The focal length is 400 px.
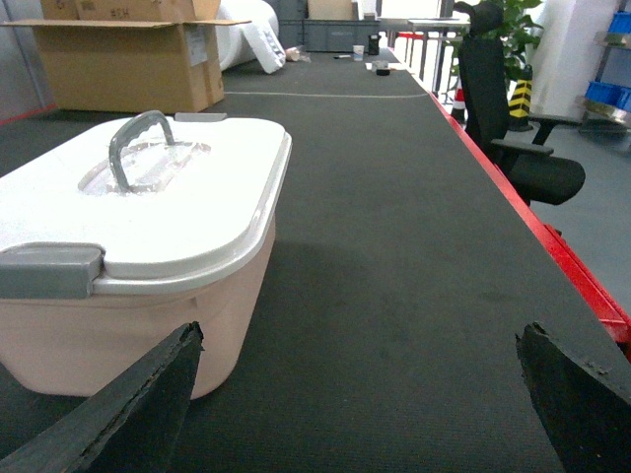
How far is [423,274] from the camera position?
0.502 m

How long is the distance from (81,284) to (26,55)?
1.434m

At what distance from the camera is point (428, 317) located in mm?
430

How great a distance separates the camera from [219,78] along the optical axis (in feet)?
4.409

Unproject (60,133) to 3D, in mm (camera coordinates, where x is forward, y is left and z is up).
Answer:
(1036, 690, 296)

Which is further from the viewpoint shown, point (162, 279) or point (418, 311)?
point (418, 311)

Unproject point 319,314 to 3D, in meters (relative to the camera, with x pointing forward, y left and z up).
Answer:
(0.433, 0.003, -0.076)

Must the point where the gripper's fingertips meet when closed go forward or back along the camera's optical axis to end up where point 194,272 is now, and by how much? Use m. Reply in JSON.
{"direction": "forward", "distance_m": 0.138}

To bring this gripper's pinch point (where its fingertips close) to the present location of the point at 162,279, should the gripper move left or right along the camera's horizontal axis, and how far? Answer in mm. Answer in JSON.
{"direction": "left", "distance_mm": 103}

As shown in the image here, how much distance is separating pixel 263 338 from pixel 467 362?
200mm

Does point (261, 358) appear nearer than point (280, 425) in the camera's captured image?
No

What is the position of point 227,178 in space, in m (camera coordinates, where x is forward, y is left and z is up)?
(0.345, 0.083, 0.058)

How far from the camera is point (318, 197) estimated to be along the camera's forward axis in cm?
70.4

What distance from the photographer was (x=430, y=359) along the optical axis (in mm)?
379

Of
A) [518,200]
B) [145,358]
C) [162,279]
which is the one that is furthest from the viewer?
[518,200]

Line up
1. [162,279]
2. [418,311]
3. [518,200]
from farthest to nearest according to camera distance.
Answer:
[518,200]
[418,311]
[162,279]

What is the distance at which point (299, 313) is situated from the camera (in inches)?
17.09

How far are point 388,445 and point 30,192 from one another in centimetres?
35.3

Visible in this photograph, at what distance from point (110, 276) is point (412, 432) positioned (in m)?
0.252

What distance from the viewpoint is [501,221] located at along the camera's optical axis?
0.632m

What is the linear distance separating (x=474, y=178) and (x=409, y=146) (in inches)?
8.73

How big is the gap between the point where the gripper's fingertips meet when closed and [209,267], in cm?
16.3

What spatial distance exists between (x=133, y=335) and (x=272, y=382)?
0.454 feet

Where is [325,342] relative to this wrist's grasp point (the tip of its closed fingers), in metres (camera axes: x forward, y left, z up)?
(0.297, 0.006, -0.075)

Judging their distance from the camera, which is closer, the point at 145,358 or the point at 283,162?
the point at 145,358

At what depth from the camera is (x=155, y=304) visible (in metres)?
0.235

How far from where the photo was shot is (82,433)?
0.063m
